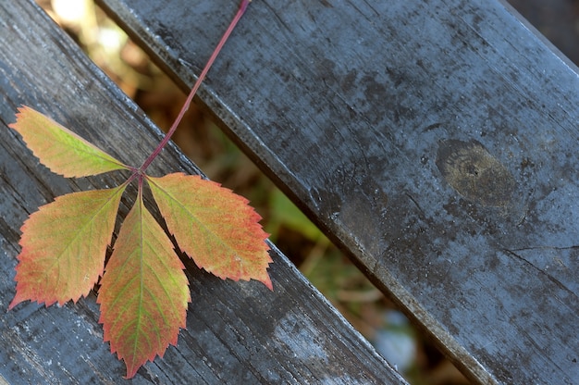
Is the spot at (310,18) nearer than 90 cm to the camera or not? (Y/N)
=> Y.
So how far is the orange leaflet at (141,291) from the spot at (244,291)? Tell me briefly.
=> Around 4.7 cm, point to point.
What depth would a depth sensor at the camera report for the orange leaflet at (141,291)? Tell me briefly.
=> It's 30.9 cm away.
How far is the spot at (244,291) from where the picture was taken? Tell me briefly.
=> Close to 33.3 cm.
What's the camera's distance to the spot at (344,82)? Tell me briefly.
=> I'd estimate 34.3 cm.
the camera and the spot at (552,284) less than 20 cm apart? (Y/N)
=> N.
